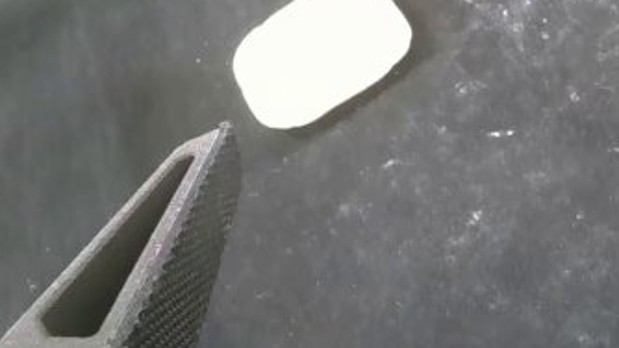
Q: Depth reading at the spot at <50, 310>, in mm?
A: 92 millimeters
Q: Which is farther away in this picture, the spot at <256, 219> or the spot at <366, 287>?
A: the spot at <256, 219>
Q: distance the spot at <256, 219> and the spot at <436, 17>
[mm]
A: 135 millimeters
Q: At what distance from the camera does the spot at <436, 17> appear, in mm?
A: 301 millimeters
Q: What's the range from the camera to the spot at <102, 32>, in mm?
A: 420 millimeters
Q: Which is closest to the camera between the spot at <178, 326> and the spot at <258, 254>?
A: the spot at <178, 326>
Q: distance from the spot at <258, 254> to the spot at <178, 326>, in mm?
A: 178 millimeters
